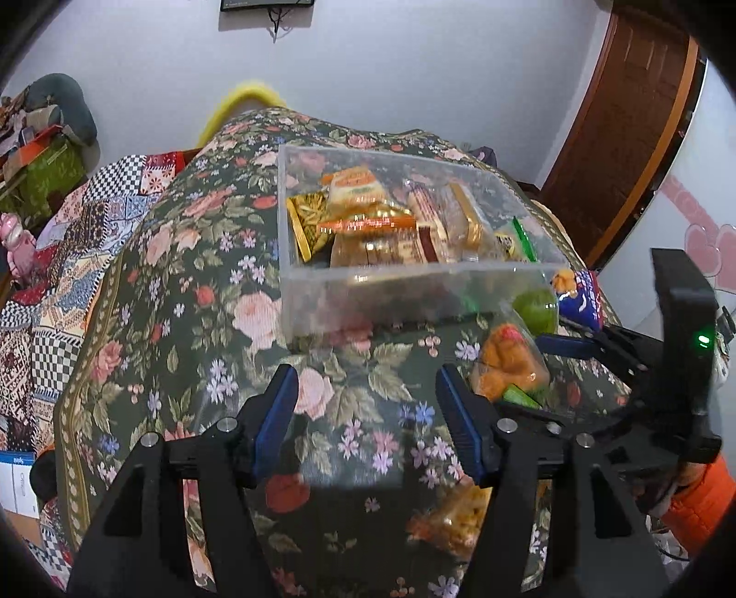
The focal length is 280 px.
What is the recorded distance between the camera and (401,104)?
1.236 m

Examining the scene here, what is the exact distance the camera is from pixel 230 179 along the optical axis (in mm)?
328

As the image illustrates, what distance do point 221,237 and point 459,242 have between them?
215 millimetres

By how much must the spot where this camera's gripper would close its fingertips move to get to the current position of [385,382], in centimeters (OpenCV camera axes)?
(1.2, 2.4, 5.8)

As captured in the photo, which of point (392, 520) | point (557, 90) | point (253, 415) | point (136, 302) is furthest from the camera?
point (557, 90)

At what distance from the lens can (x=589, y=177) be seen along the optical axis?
1.392 m

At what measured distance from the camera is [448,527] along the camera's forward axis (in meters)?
0.107

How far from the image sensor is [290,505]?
0.415 ft

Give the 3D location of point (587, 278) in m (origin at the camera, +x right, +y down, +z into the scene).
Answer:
(0.263, -0.022, 0.266)

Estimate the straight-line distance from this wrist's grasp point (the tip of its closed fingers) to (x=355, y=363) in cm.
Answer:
6.7

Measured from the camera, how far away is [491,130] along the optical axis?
146.9 cm

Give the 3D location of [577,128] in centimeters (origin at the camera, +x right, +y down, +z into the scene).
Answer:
(150.9, -122.2, 134.9)

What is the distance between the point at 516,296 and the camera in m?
0.233

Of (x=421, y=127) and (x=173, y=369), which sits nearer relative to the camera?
(x=173, y=369)

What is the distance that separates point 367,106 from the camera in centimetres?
120.3

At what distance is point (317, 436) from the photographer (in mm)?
160

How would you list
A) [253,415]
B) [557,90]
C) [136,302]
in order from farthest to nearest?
[557,90] > [136,302] > [253,415]

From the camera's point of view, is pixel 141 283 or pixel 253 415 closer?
pixel 253 415

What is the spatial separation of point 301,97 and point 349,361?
4.473 ft

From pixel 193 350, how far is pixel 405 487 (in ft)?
0.558

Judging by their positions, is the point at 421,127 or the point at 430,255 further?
the point at 421,127

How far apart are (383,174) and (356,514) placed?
29.3 centimetres

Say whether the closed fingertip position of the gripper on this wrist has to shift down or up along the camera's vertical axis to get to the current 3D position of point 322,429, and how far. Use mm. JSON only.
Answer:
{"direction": "down", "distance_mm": 49}

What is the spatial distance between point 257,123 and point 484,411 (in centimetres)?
57.9

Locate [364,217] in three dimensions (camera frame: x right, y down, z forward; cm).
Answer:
(-0.3, -4.4, 15.0)

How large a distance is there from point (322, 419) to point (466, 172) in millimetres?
295

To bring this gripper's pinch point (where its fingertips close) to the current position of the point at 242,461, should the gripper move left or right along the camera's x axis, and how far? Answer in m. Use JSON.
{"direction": "left", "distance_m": 0.034}
